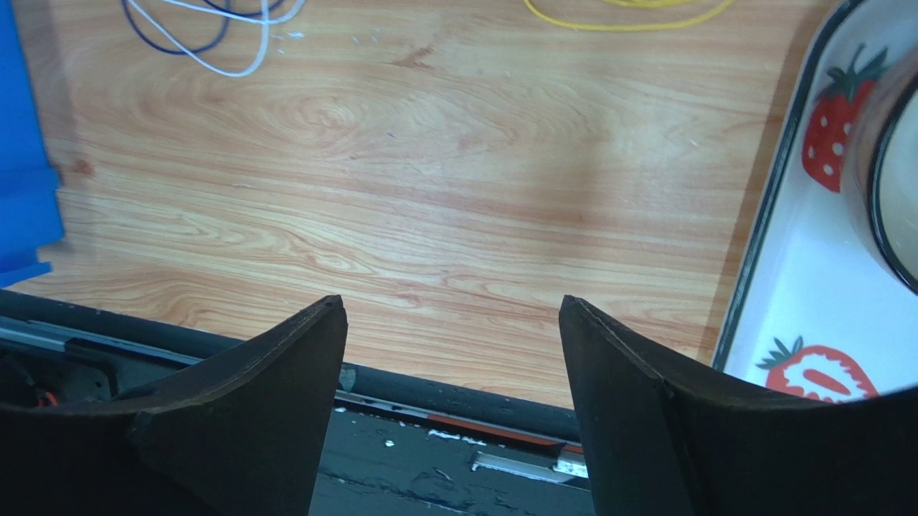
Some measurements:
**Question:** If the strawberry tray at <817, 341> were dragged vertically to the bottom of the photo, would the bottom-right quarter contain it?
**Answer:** yes

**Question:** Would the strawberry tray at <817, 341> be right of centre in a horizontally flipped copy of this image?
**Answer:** no

